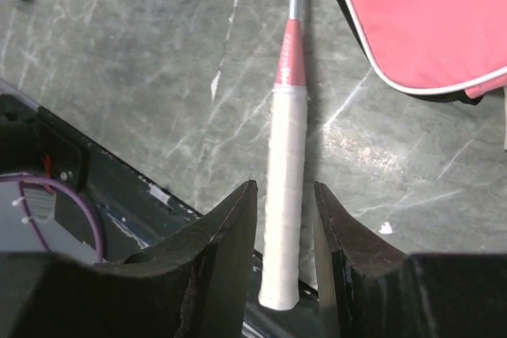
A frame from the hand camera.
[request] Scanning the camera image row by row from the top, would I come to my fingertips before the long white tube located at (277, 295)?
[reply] Yes.
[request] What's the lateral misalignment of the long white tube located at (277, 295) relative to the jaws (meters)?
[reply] Left: 0.009 metres.
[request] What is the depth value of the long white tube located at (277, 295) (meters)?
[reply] 0.268 metres.
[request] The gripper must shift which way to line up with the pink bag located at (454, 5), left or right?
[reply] Right.
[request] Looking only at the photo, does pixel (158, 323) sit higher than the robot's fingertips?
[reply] No.
